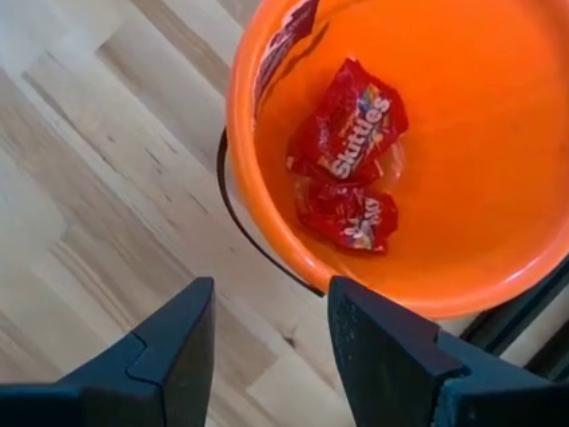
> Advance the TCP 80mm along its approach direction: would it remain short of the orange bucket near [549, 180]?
Yes.
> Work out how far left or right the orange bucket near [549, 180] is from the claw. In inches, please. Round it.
Roughly 5in right for the orange bucket near [549, 180].
